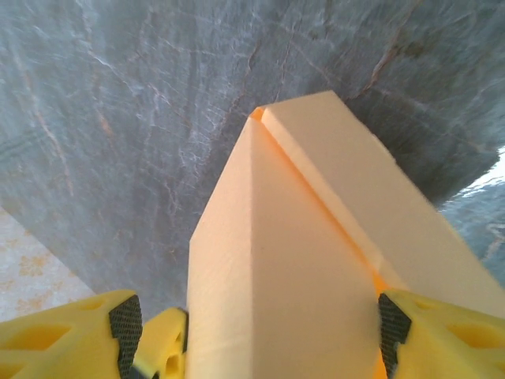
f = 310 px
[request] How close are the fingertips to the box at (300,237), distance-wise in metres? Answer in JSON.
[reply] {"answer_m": 0.024}
